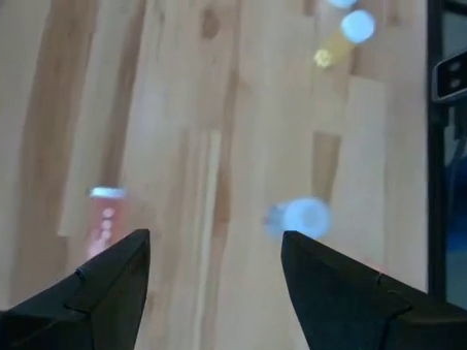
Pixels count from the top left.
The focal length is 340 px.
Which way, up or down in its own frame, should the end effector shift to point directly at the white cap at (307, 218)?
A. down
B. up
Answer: A.
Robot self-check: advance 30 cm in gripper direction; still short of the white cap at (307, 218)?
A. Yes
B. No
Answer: B.
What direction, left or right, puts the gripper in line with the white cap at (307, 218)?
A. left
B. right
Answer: B.
